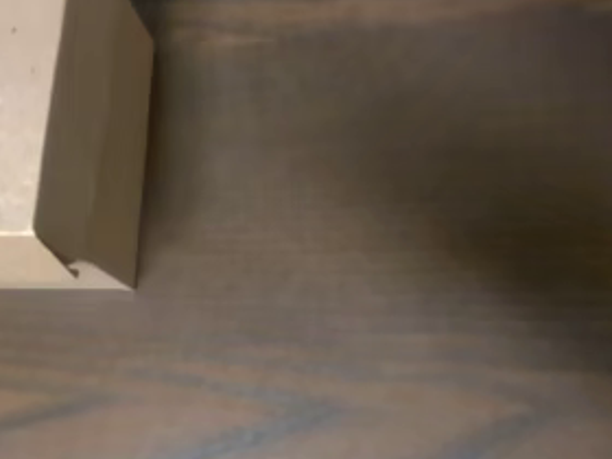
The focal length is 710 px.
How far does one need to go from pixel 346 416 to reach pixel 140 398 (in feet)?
0.305

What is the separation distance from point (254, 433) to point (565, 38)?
0.733ft

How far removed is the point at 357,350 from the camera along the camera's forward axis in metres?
0.311

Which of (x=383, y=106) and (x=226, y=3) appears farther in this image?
(x=226, y=3)

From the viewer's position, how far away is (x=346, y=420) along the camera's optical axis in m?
0.302

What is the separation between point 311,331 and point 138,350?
0.081m

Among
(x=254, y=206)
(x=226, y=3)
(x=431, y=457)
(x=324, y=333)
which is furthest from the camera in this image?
(x=226, y=3)

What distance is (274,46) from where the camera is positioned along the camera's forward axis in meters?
0.362

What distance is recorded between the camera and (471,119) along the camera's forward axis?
33.8 centimetres

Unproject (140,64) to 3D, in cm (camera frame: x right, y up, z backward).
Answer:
(-8.1, 8.0, -34.4)

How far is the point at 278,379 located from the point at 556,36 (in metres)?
0.198

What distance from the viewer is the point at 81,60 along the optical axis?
0.274m

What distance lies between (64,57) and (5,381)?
162 mm

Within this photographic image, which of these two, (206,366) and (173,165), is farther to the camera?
(173,165)

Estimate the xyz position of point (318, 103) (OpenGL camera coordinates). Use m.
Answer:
(0.004, 0.059, -0.350)

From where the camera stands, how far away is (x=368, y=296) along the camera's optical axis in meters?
0.318

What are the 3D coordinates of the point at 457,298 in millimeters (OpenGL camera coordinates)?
(63, -30, -314)

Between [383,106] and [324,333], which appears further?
[383,106]

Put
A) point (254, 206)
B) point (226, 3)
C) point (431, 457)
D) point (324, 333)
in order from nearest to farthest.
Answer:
point (431, 457)
point (324, 333)
point (254, 206)
point (226, 3)

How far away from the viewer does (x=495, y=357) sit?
0.998ft

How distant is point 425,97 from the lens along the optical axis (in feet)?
1.129

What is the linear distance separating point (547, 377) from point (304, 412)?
0.324 ft

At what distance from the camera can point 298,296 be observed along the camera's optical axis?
0.322 m
